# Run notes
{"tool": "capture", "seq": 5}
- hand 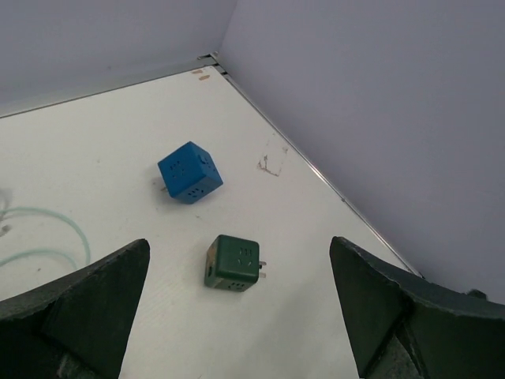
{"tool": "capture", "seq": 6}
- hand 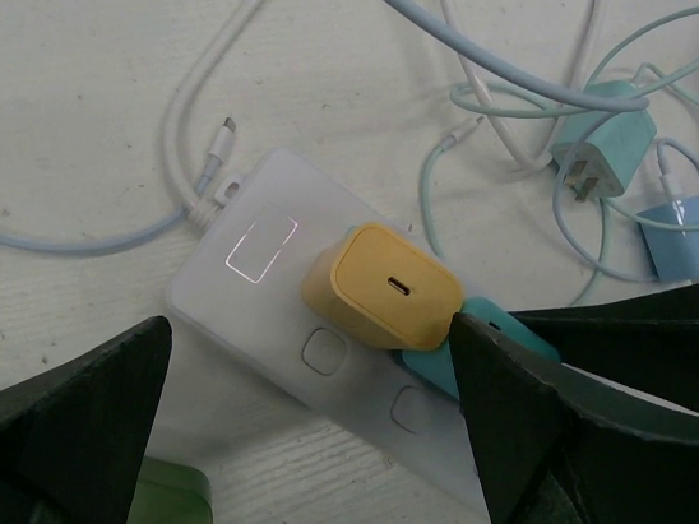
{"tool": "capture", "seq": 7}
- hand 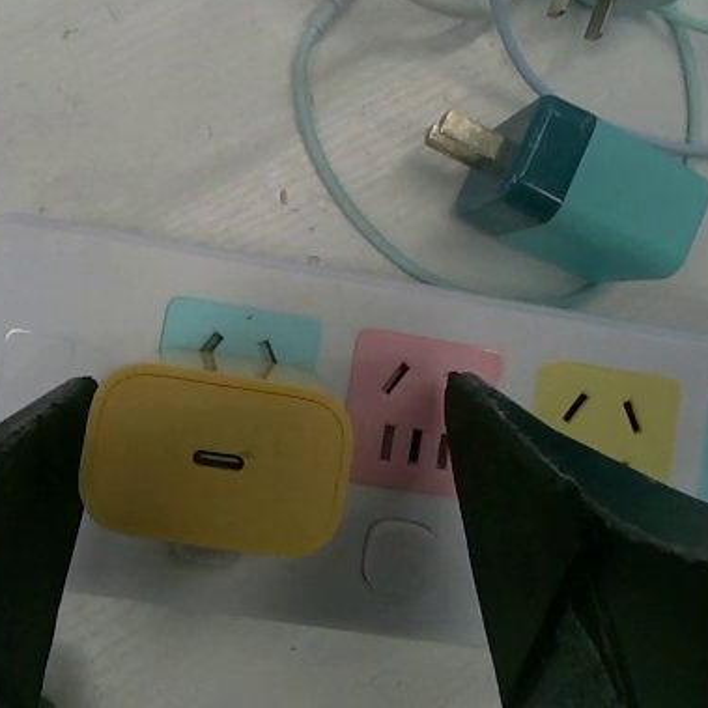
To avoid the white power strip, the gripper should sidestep right.
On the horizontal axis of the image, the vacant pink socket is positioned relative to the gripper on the right.
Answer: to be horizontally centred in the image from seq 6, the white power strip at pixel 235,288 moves right.
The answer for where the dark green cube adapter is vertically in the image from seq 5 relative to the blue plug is down.
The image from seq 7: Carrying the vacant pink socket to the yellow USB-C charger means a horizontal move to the left in the frame.
